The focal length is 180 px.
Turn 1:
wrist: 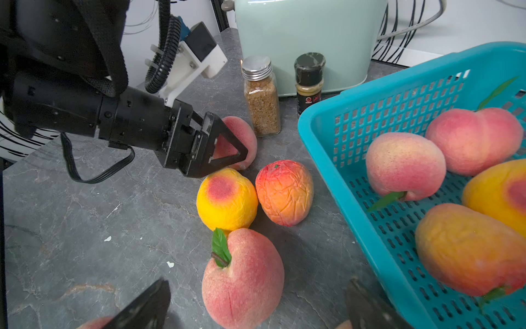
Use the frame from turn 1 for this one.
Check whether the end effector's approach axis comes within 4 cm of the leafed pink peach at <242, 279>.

no

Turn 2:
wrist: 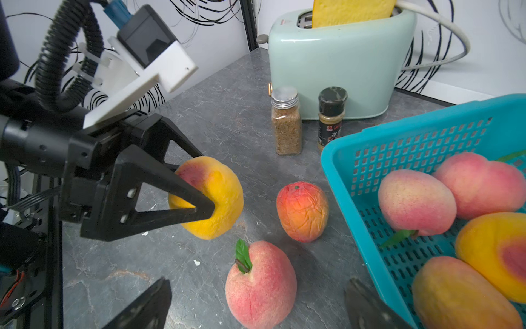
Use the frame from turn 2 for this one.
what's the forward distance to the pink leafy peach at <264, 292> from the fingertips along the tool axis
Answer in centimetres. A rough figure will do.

5

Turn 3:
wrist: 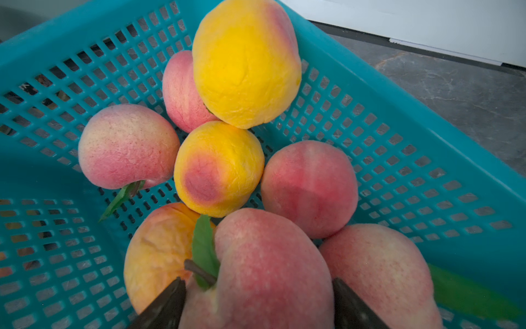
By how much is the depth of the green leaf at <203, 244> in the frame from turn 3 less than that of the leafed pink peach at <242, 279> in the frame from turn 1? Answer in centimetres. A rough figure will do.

6

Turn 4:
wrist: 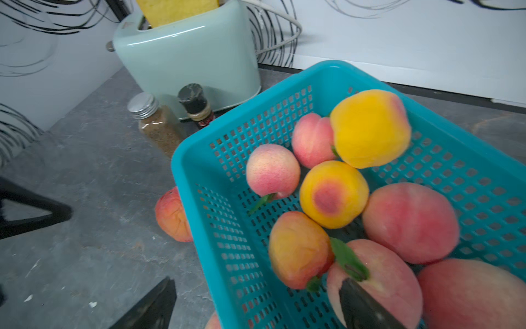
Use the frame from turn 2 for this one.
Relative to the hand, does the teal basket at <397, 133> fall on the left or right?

right

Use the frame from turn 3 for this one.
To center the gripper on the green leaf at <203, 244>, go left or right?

left

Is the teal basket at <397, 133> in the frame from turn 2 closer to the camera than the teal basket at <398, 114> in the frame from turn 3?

no

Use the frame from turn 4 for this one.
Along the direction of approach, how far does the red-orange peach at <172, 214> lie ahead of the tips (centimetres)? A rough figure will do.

12

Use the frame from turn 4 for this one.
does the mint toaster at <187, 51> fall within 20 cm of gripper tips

no

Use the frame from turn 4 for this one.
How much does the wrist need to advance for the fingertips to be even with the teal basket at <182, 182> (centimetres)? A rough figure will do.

11

